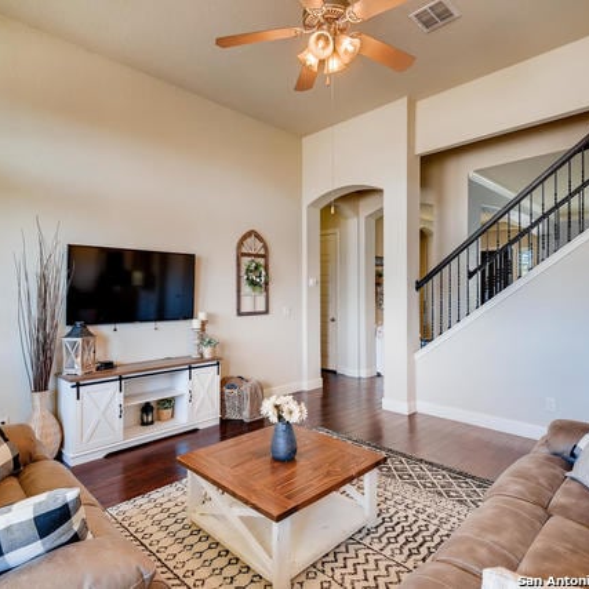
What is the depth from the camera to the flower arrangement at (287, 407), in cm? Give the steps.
Opposite edges: (259, 411), (308, 411)
Real size across the view ≈ 27.3 cm
Apparent size = 308 - 259 = 49 px
Focal length ≈ 390 px
Distance = focal length × real size / apparent size = 390 × 27.3 / 49 = 217.3 cm
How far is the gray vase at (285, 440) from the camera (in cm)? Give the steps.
Opposite edges: (284, 419), (284, 462)
Real size across the view ≈ 24.5 cm
Apparent size = 462 - 419 = 43 px
Distance = focal length × real size / apparent size = 390 × 24.5 / 43 = 222.2 cm
